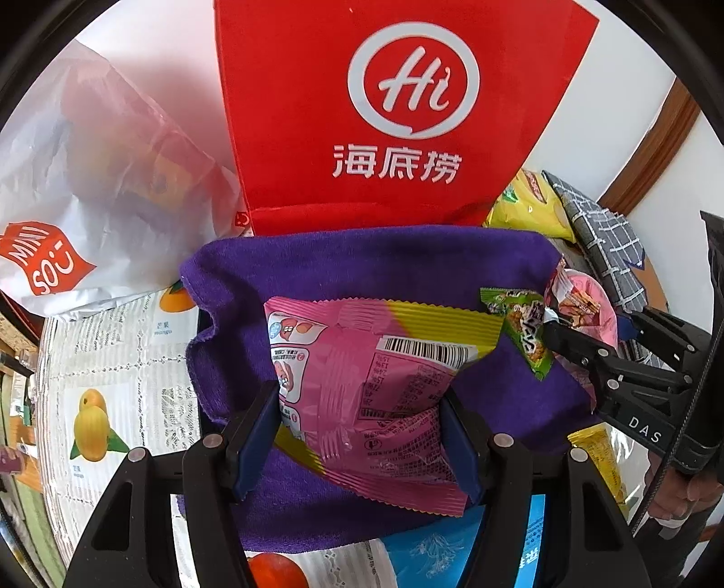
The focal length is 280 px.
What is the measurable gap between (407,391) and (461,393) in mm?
124

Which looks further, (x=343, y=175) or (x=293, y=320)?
(x=343, y=175)

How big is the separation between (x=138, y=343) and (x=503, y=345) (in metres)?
0.309

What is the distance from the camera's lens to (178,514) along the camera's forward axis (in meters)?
0.127

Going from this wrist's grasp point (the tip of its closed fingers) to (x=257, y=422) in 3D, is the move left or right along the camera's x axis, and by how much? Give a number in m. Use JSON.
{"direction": "left", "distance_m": 0.032}

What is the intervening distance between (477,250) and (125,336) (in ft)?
1.085

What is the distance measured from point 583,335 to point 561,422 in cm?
11.8

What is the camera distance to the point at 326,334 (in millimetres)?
102

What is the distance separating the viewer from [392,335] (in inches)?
3.96

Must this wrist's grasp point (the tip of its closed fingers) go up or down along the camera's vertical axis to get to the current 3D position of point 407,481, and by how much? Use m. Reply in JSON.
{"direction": "down", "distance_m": 0.035}

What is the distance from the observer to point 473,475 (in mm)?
63

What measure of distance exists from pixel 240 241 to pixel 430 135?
6.13 inches

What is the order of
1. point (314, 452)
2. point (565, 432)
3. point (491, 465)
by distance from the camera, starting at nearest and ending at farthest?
point (491, 465)
point (314, 452)
point (565, 432)

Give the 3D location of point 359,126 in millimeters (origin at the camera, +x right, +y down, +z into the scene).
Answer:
(2, -117, 145)

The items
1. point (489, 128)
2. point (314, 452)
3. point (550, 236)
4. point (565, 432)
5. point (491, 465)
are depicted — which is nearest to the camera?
point (491, 465)

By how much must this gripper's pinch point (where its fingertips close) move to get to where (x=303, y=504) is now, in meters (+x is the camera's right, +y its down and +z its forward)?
(-0.033, 0.083, 0.011)

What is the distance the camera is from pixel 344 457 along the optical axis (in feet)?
0.289

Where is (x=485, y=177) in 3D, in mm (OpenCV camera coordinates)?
(106, -113, 191)

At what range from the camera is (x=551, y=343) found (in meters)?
0.142

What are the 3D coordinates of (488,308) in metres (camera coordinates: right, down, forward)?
(0.114, -0.005, 0.220)

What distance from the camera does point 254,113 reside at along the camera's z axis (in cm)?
12.1

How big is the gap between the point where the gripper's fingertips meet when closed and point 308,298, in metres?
0.102

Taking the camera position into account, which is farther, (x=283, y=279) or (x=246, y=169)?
(x=283, y=279)

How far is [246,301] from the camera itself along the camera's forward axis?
19.8 cm

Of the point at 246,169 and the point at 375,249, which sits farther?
the point at 375,249

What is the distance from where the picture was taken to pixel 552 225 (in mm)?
278
